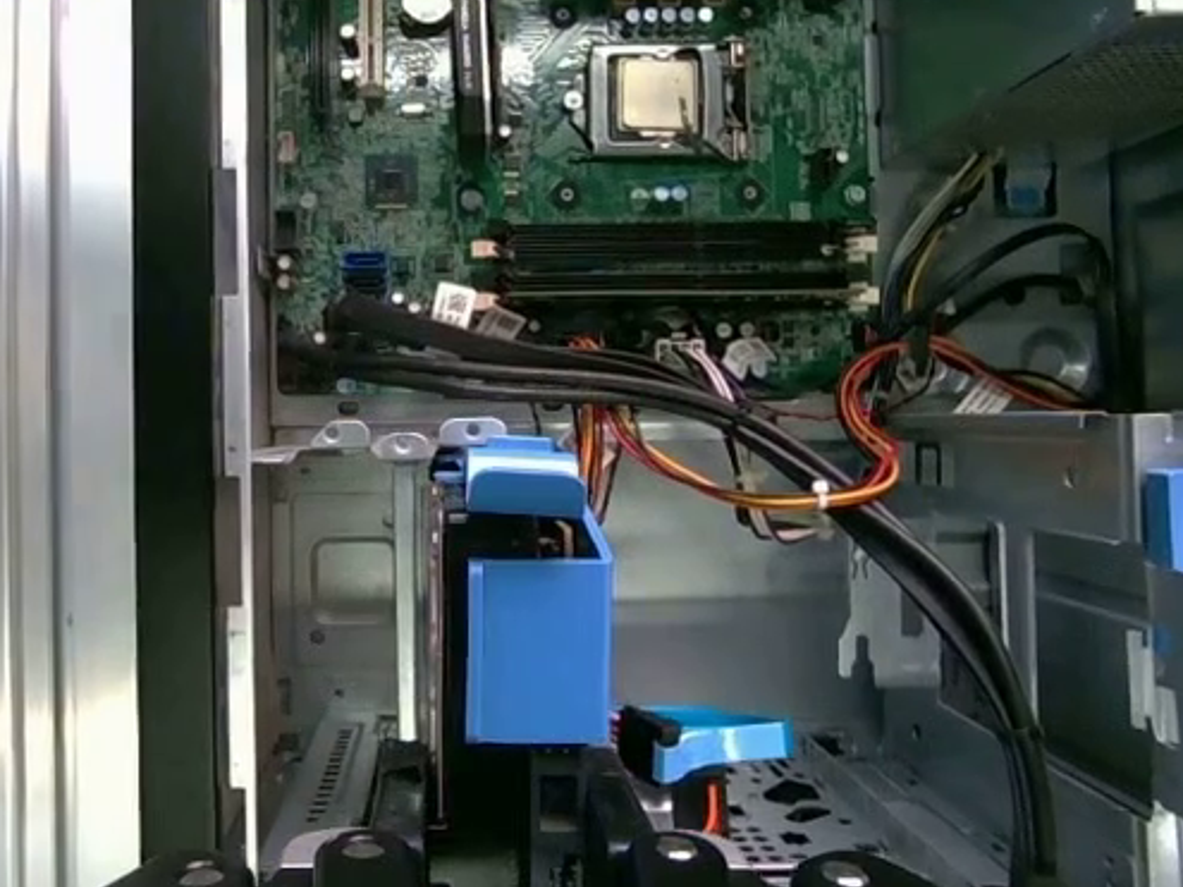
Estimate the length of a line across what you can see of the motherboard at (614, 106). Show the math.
Actual size: about 24.2 cm
Opposite edges: (273, 106), (863, 106)
Size in pixels = 863 - 273 = 590 px
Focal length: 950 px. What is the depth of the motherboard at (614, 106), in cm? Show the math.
Distance = focal length * actual size / size in pixels = 950 * 24.2 / 590 = 39.0 cm
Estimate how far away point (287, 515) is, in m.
0.39
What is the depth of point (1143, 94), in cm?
30.5
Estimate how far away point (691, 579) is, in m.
0.40
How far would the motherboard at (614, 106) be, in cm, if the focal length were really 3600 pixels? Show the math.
Distance = focal length * actual size / size in pixels = 3600 * 24.2 / 590 = 147.7 cm
